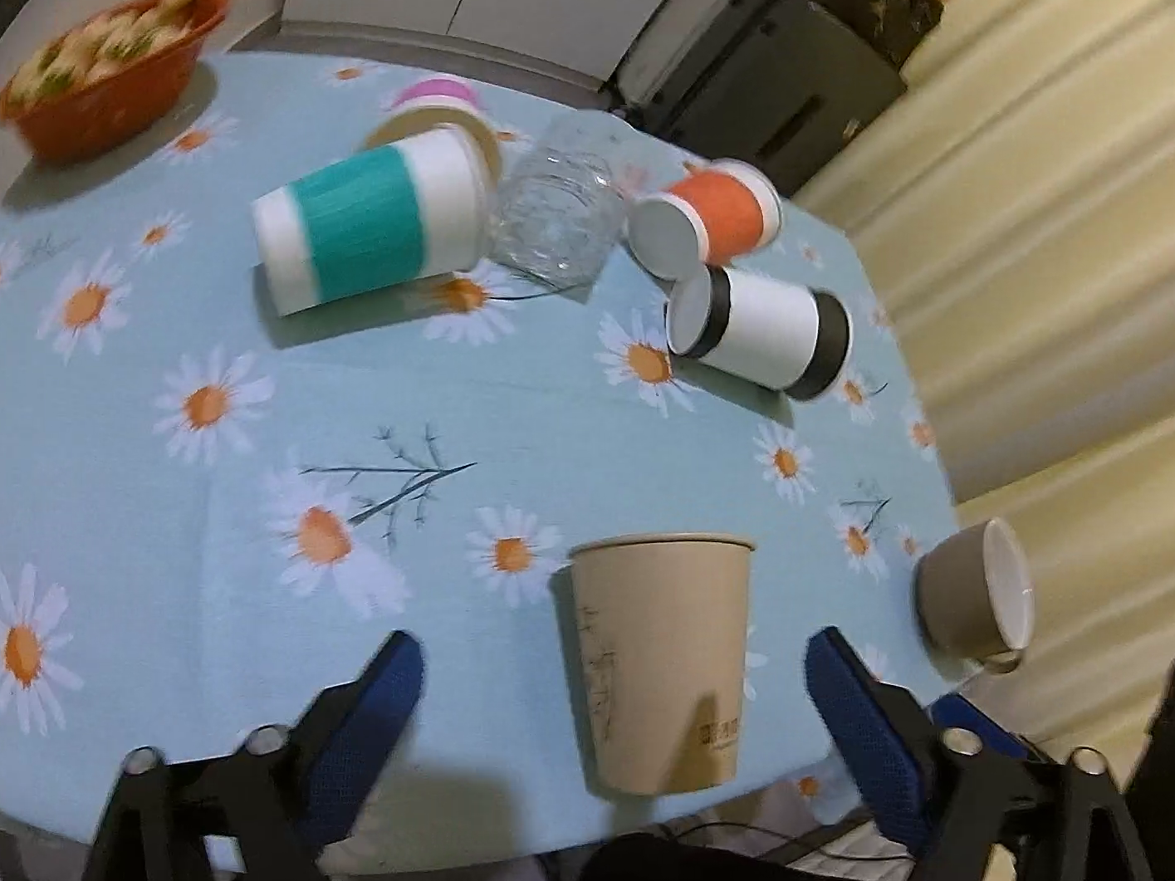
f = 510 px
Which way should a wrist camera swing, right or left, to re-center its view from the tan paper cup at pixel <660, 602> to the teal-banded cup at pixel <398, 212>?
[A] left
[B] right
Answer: [A]
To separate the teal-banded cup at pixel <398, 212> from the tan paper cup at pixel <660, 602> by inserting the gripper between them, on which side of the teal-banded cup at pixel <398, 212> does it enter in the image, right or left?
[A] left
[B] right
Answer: [B]
